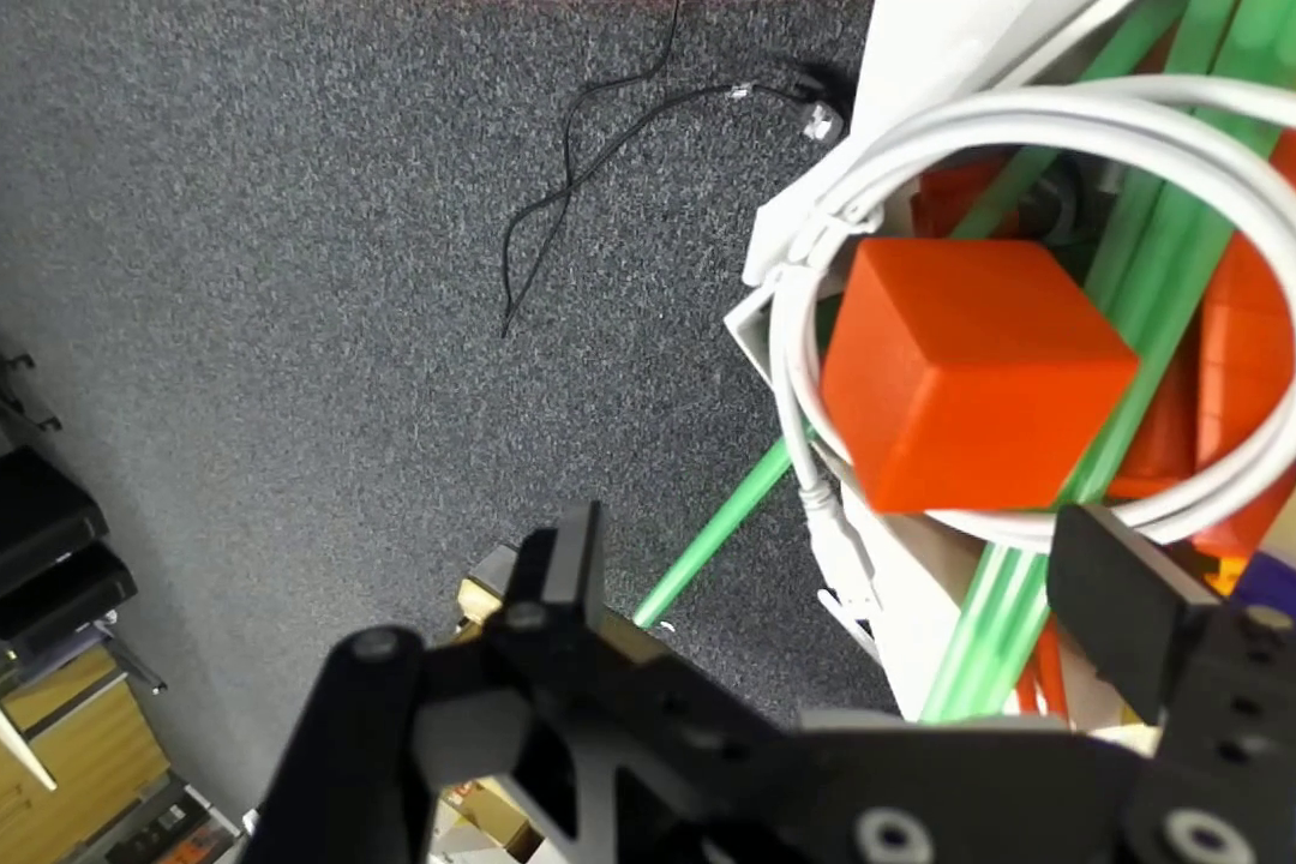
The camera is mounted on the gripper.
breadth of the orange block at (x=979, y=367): 7.2 centimeters.
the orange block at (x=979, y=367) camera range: 17.3 centimeters.
